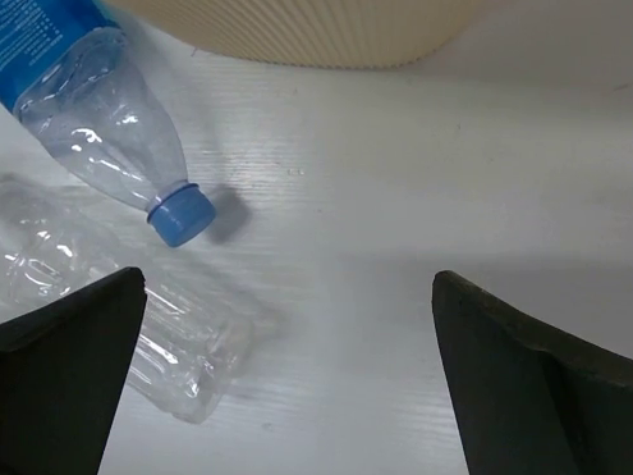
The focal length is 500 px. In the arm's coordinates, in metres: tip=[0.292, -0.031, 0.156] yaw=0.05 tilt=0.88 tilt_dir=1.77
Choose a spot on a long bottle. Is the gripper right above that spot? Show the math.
Long bottle: pixel (33, 249)
Spot straight below the gripper: (341, 248)
Gap right in the image ≈ -0.192 m
Gap up in the image ≈ -0.002 m
Image right, in the arm's axes = (cos(yaw), sin(yaw)) = (cos(0.05), sin(0.05)) = (0.999, 0.050)
Image up, in the arm's axes = (-sin(yaw), cos(yaw)) = (-0.050, 0.999)
Move = gap right × image right + gap up × image up = -0.192 × (0.999, 0.050) + (-0.002) × (-0.050, 0.999) = (-0.192, -0.012) m
New position = tip + move = (0.292, -0.031) + (-0.192, -0.012) = (0.100, -0.043) m
Distance to move = √((-0.192)² + (-0.012)²) = 0.192 m
Lined up (within 0.02 m)? 0.192 ≥ 0.02, so no
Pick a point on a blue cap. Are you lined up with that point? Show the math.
Blue cap: pixel (184, 213)
Spot straight below the gripper: (341, 248)
Gap right in the image ≈ -0.077 m
Gap up in the image ≈ 0.020 m
Image right, in the arm's axes = (cos(yaw), sin(yaw)) = (cos(0.05), sin(0.05)) = (0.999, 0.050)
Image up, in the arm's axes = (-sin(yaw), cos(yaw)) = (-0.050, 0.999)
Move = gap right × image right + gap up × image up = -0.077 × (0.999, 0.050) + 0.020 × (-0.050, 0.999) = (-0.078, 0.016) m
New position = tip + move = (0.292, -0.031) + (-0.078, 0.016) = (0.214, -0.015) m
Distance to move = √((-0.078)² + 0.016²) = 0.080 m
Lined up (within 0.02 m)? 0.080 ≥ 0.02, so no
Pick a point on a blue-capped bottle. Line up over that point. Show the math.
Blue-capped bottle: pixel (33, 35)
Spot straight below the gripper: (341, 248)
Gap right in the image ≈ -0.159 m
Gap up in the image ≈ 0.115 m
Image right, in the arm's axes = (cos(yaw), sin(yaw)) = (cos(0.05), sin(0.05)) = (0.999, 0.050)
Image up, in the arm's axes = (-sin(yaw), cos(yaw)) = (-0.050, 0.999)
Move = gap right × image right + gap up × image up = -0.159 × (0.999, 0.050) + 0.115 × (-0.050, 0.999) = (-0.165, 0.107) m
New position = tip + move = (0.292, -0.031) + (-0.165, 0.107) = (0.127, 0.076) m
Distance to move = √((-0.165)² + 0.107²) = 0.197 m
Lined up already (within 0.02 m)? 0.197 ≥ 0.02, so no
